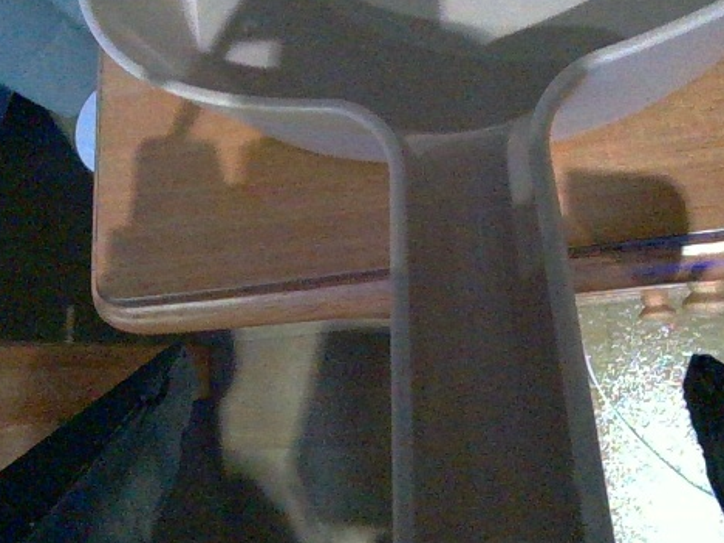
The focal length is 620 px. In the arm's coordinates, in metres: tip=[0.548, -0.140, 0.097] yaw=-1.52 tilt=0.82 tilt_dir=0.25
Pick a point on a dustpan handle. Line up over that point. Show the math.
Dustpan handle: pixel (469, 375)
Where the gripper would land: (437, 372)
Gap right in the image ≈ 0.005 m
Gap up in the image ≈ 0.000 m
Image right, in the arm's axes = (cos(yaw), sin(yaw)) = (cos(-1.52), sin(-1.52)) = (0.051, -0.999)
Image up, in the arm's axes = (-sin(yaw), cos(yaw)) = (0.999, 0.051)
Move = gap right × image right + gap up × image up = 0.005 × (0.051, -0.999) + 0.000 × (0.999, 0.051) = (0.000, -0.005) m
Target = tip + move = (0.548, -0.140) + (0.000, -0.005) = (0.548, -0.145) m
Distance to move = √(0.000² + (-0.005)²) = 0.005 m
Already lined up (within 0.02 m)? 0.005 < 0.02, so yes
